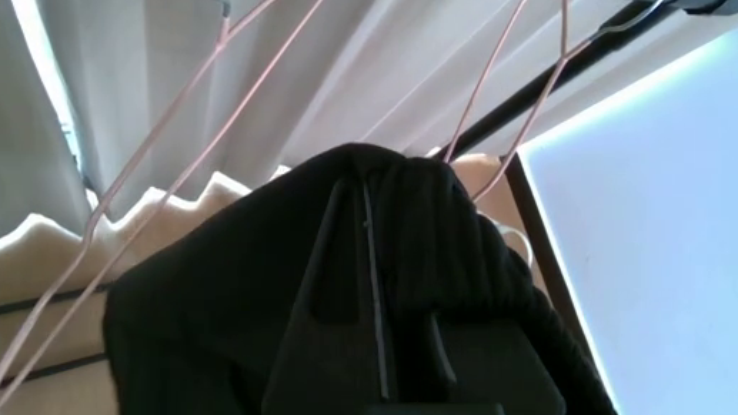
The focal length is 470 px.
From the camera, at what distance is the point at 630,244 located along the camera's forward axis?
4.804ft

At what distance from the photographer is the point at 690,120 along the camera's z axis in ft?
4.144

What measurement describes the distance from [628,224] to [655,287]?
19.8 cm

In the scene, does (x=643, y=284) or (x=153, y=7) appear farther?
(x=643, y=284)

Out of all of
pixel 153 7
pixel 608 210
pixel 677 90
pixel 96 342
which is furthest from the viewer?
pixel 608 210

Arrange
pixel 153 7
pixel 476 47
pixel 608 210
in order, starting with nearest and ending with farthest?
pixel 153 7 < pixel 476 47 < pixel 608 210

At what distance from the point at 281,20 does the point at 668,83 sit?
3.678ft

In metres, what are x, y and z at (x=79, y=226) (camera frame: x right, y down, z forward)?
(-0.696, 0.044, 1.086)

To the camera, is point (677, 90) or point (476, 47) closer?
point (476, 47)

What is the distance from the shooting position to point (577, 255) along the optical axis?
1.632m

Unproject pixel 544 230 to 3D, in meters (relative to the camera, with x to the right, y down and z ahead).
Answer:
(0.632, 0.081, 1.718)

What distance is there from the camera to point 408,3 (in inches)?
29.62

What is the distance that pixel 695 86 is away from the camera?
1236mm

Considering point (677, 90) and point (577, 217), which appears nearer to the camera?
point (677, 90)

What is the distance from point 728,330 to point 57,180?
1652 millimetres

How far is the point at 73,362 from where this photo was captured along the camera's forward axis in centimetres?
104.6

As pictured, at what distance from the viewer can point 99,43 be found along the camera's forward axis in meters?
0.582

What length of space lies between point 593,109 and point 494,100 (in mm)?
493

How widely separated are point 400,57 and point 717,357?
47.45 inches

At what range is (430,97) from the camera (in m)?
1.099

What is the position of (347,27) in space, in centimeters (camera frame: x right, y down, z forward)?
(-3.3, -27.3, 70.3)

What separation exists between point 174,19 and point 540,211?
1446mm

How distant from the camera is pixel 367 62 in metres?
0.896
